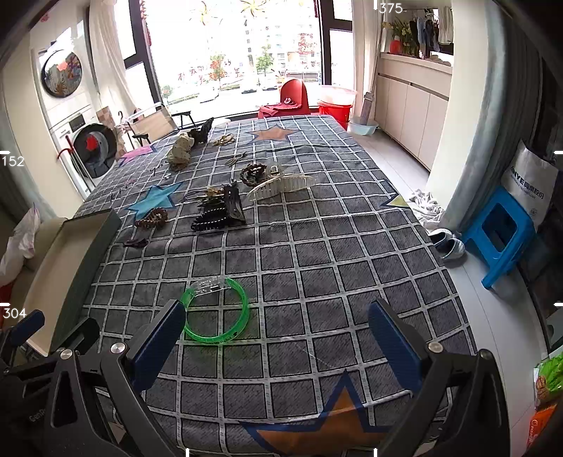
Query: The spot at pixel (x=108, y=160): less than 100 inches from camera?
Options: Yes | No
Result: Yes
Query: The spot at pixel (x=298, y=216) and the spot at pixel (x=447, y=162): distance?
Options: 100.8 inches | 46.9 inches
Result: 46.9 inches
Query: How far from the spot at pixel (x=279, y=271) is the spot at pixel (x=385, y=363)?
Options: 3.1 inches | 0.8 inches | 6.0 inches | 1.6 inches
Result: 6.0 inches
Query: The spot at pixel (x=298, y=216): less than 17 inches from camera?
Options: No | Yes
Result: Yes
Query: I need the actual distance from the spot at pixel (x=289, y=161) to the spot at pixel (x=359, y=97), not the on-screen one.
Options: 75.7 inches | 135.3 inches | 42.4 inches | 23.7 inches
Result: 75.7 inches
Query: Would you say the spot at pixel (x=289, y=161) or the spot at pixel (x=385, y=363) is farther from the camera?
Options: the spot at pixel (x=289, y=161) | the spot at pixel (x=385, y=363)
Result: the spot at pixel (x=289, y=161)
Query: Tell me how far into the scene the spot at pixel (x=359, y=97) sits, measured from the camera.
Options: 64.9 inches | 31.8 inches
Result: 64.9 inches
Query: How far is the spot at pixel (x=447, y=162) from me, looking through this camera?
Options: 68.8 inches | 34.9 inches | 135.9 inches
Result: 34.9 inches
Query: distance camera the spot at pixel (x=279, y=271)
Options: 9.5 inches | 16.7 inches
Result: 9.5 inches
